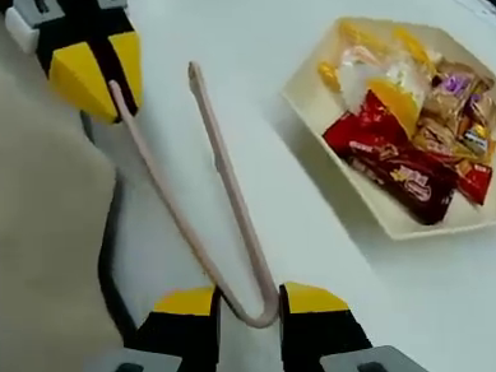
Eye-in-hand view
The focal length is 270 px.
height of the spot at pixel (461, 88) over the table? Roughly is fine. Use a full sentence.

Relative to the table, the height of the spot at pixel (461, 88) is 0.04 meters.

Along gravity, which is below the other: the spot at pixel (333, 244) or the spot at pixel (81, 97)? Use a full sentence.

Of the spot at pixel (333, 244) and the spot at pixel (81, 97), the spot at pixel (333, 244) is lower.

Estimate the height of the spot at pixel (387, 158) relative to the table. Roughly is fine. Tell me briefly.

The spot at pixel (387, 158) is 0.02 meters above the table.

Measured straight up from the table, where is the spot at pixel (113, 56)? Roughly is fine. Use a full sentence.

Relative to the table, the height of the spot at pixel (113, 56) is 0.09 meters.

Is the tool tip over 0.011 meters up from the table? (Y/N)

Y

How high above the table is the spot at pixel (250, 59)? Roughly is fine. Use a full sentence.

Relative to the table, the height of the spot at pixel (250, 59) is 0.00 meters.

